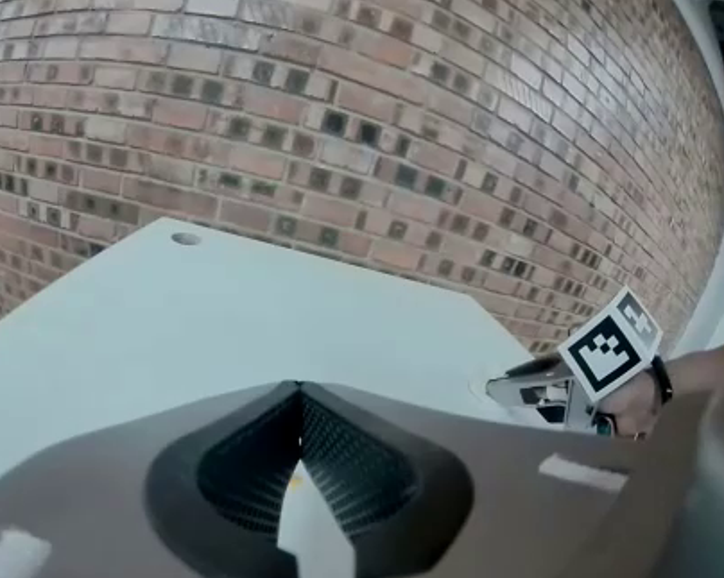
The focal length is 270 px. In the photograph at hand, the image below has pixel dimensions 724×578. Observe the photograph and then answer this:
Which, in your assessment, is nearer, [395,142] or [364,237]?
[395,142]

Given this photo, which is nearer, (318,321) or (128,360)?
(128,360)

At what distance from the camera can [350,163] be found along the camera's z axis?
53.3cm

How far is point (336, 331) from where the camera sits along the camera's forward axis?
36.9cm

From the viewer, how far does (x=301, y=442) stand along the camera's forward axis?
0.354ft

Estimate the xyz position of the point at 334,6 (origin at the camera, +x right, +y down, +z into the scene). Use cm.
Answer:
(-1.8, -55.6, 36.5)

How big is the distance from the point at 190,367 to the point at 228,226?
0.40 metres

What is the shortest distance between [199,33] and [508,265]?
3.136 feet

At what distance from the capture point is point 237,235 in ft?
1.77

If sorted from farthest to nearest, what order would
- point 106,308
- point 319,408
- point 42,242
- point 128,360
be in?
point 42,242 → point 106,308 → point 128,360 → point 319,408

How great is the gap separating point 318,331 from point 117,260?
1.009 feet

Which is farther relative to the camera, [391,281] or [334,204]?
[391,281]

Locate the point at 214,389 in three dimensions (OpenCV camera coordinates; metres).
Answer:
(-0.124, 0.093, 0.209)

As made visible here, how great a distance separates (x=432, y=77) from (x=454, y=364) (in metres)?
0.56

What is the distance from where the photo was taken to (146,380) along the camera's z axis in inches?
7.03

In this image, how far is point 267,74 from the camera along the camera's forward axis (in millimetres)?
401

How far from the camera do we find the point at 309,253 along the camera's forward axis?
1.984 feet

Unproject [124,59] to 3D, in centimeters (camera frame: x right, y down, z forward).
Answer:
(-46.2, -46.9, 28.6)

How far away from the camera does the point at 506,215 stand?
692 millimetres

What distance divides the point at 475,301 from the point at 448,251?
154mm

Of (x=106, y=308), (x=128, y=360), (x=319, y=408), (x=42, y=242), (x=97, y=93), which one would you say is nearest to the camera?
(x=319, y=408)

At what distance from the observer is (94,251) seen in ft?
1.49

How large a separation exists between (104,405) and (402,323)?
416 millimetres
